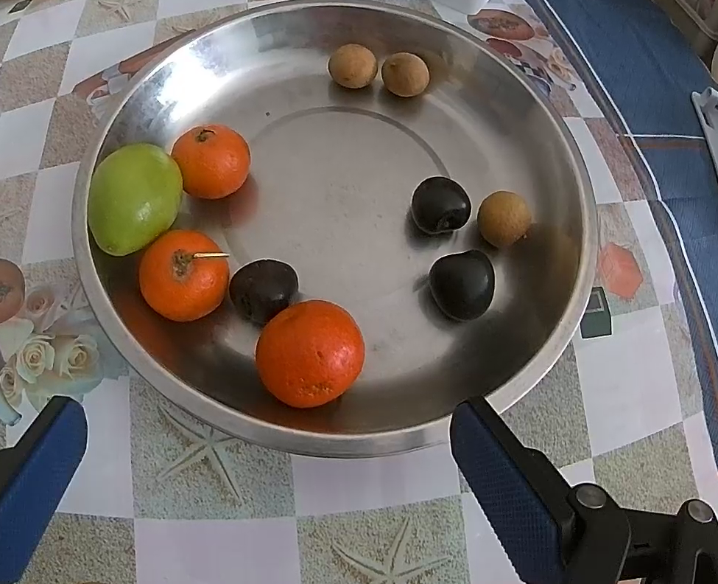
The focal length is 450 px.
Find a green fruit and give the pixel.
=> x=133, y=197
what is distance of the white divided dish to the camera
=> I can't see the white divided dish here.
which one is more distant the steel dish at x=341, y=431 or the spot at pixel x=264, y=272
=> The spot at pixel x=264, y=272.
